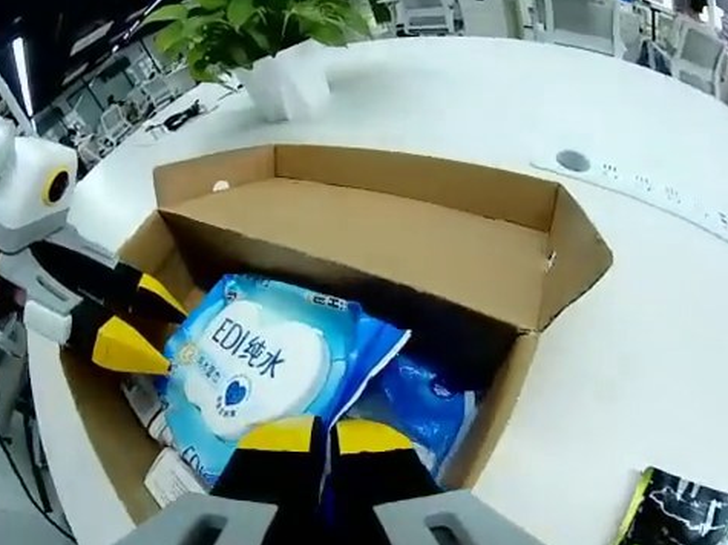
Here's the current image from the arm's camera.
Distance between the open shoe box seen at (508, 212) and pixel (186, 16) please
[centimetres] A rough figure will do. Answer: I get 53 cm.
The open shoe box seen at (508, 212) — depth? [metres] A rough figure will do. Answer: 0.23 m or so.
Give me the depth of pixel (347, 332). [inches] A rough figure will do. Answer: It's about 6 in away.
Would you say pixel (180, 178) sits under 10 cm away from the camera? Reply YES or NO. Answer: NO
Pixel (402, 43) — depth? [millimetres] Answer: 723 mm.
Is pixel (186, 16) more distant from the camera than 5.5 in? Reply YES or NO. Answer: YES
